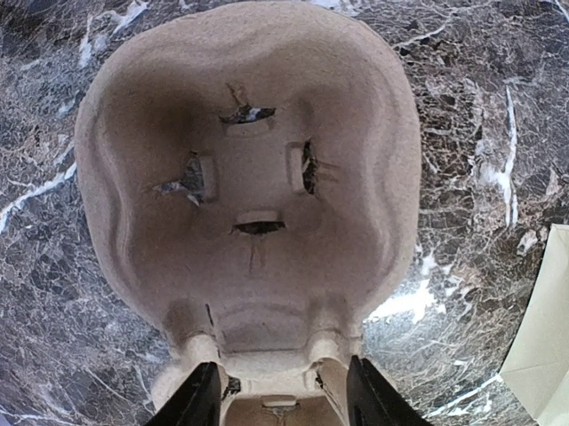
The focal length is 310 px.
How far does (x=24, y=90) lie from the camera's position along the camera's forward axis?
11.8cm

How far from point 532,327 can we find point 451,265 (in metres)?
0.083

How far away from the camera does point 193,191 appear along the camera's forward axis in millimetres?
128

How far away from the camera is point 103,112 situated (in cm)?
7.9

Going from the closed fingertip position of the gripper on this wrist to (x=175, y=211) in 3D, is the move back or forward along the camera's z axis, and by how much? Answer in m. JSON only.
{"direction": "forward", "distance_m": 0.021}

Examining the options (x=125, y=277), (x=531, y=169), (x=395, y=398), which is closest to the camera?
(x=395, y=398)

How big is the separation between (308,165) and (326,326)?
0.210 ft

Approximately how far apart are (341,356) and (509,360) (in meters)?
0.148

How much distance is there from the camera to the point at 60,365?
16.1cm

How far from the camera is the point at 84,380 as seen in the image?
162 mm

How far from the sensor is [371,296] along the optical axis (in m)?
0.091

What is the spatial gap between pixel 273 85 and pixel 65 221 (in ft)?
0.413

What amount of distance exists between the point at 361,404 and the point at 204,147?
0.361 ft

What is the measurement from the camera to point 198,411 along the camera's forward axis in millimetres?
66

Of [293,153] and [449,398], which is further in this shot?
[449,398]

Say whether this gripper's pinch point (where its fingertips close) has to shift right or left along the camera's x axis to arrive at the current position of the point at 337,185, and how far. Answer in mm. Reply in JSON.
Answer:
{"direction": "right", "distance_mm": 18}

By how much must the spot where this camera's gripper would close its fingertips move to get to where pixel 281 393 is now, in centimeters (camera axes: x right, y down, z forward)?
(0.0, 4.7, 6.0)

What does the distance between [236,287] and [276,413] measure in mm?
106

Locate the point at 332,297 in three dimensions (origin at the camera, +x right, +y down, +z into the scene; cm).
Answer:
(1.8, 2.7, 9.6)

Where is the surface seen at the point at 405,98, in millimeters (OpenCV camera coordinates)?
(35, -32, 74)

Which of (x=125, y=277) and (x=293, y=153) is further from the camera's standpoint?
(x=293, y=153)

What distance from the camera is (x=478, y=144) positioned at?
11.9 centimetres

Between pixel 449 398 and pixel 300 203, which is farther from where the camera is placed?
pixel 449 398

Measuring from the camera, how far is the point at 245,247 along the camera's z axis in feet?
0.397

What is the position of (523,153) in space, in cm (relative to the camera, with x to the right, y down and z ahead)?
(12.5, -3.1, 11.8)

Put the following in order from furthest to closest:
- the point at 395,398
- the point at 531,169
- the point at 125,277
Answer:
the point at 531,169 → the point at 125,277 → the point at 395,398

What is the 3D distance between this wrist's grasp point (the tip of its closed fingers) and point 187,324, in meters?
0.037
